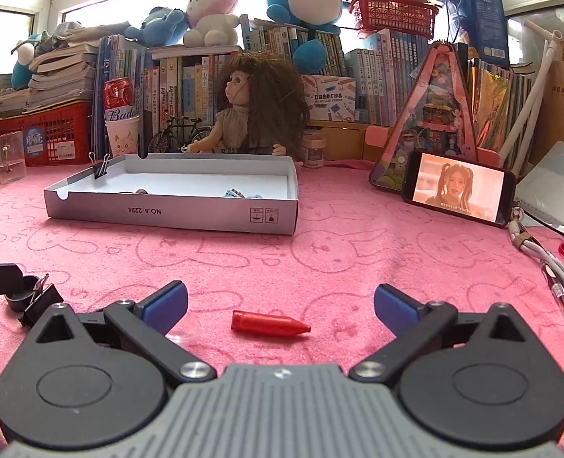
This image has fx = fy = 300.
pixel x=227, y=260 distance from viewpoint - 9.5 inches.
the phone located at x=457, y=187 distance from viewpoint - 14.2 inches.
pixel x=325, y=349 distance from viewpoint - 6.2 inches.
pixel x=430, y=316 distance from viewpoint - 3.1 inches.
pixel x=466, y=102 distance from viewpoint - 13.3 inches.
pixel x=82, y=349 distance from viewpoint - 2.2 inches.
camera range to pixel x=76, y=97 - 19.8 inches.
